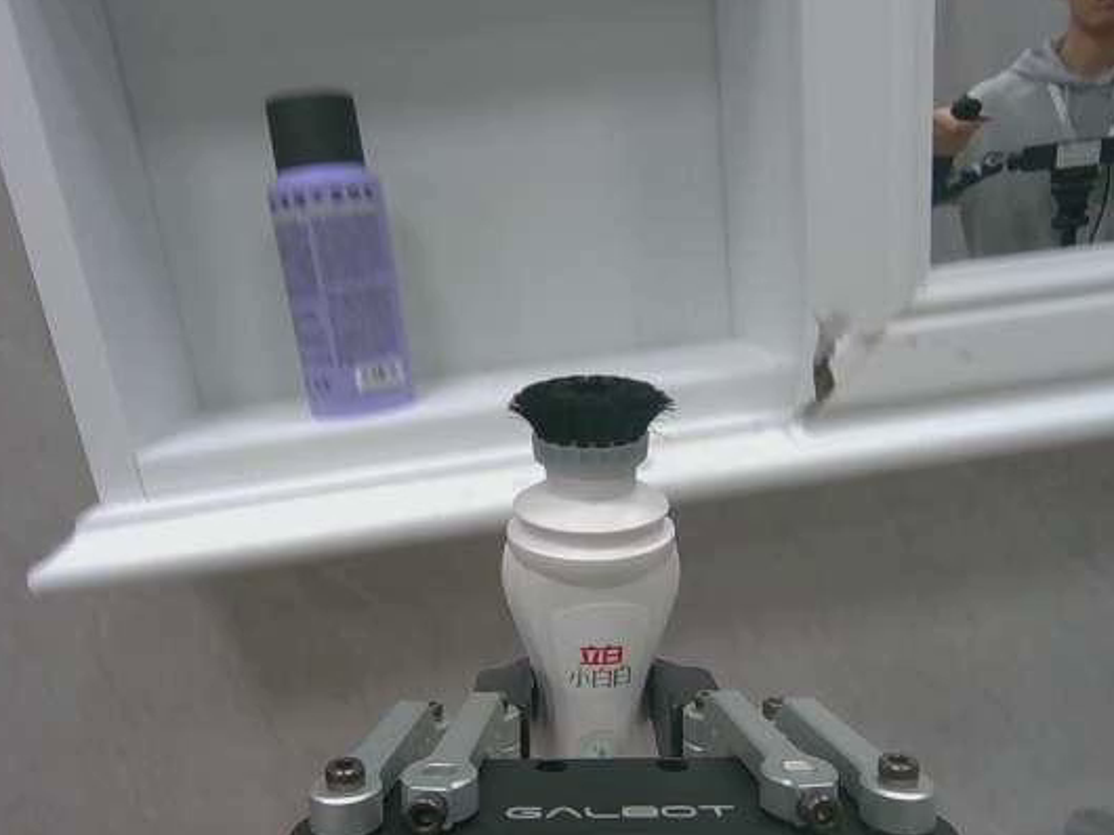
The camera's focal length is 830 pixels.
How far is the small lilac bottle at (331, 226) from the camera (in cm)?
30.0
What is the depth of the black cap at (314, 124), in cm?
27.7
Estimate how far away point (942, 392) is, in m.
0.332
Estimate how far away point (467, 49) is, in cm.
35.1
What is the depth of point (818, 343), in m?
0.319
